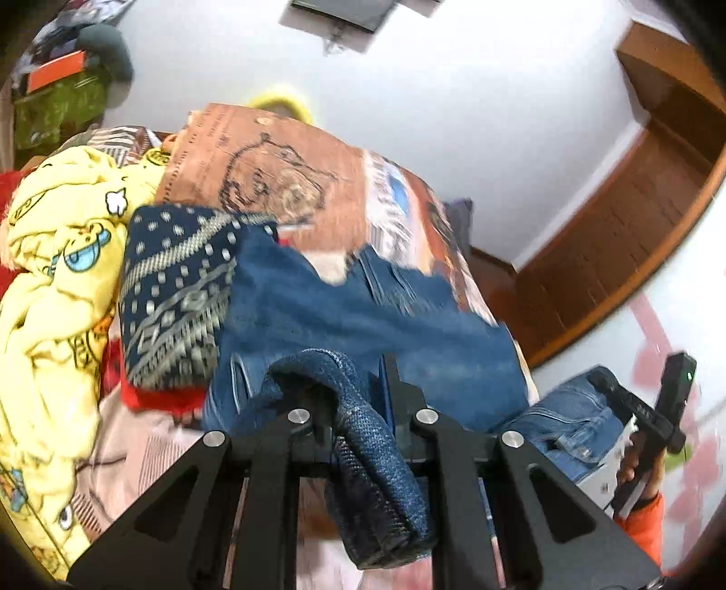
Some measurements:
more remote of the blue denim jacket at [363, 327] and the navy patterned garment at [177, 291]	blue denim jacket
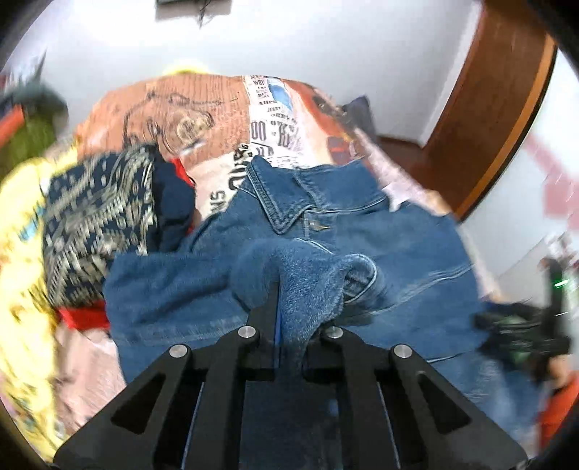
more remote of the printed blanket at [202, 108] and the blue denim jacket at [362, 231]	printed blanket
